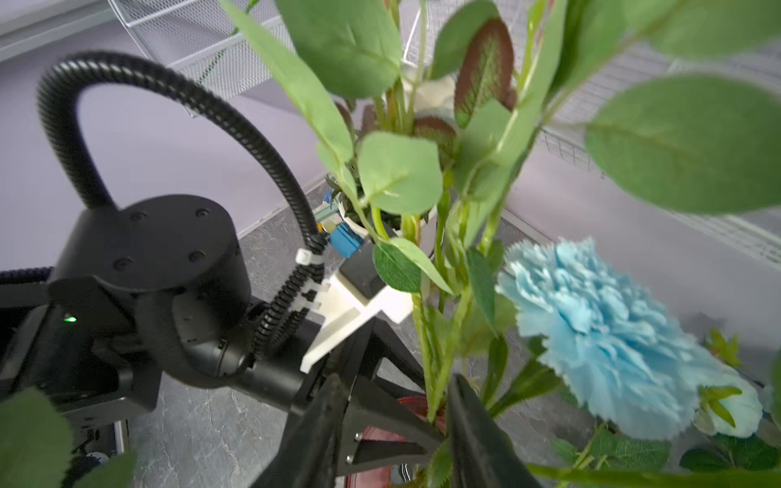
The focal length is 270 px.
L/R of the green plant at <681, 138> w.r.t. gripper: Right
